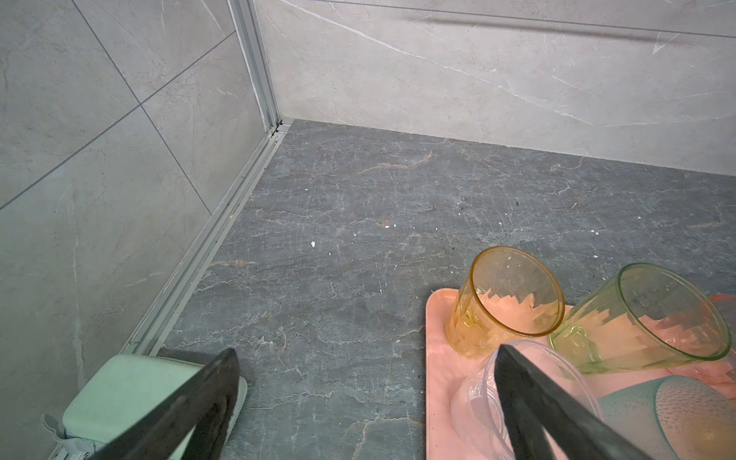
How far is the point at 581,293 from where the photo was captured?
0.388 metres

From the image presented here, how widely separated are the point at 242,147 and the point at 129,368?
427 millimetres

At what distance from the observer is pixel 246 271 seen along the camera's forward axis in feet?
1.298

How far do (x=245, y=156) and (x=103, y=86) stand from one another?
0.980 feet

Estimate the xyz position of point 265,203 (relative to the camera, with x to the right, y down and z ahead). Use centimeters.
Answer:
(-19.0, -2.7, 47.7)

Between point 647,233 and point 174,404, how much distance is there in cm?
67.4

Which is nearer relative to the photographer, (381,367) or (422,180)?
(381,367)

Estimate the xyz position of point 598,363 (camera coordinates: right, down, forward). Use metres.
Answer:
(0.254, 0.149, 0.284)

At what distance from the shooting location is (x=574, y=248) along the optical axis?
0.435 metres

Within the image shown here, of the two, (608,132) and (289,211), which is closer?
(289,211)

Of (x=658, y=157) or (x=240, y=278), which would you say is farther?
(x=658, y=157)

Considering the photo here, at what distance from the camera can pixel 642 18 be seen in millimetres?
425

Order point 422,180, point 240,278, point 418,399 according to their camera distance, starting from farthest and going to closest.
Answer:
point 422,180
point 240,278
point 418,399

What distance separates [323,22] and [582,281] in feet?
2.063

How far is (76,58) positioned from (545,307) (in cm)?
53.7

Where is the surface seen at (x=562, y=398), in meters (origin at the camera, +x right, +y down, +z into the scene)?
(0.048, 0.042, 0.064)

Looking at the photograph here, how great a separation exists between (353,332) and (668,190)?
2.257ft

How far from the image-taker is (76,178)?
0.949 feet

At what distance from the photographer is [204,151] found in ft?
1.557

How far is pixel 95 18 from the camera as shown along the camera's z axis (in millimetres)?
286

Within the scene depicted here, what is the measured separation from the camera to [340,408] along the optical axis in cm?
29.7

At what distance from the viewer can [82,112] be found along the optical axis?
0.286 metres

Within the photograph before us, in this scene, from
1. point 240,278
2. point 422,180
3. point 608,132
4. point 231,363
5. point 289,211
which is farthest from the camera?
point 608,132
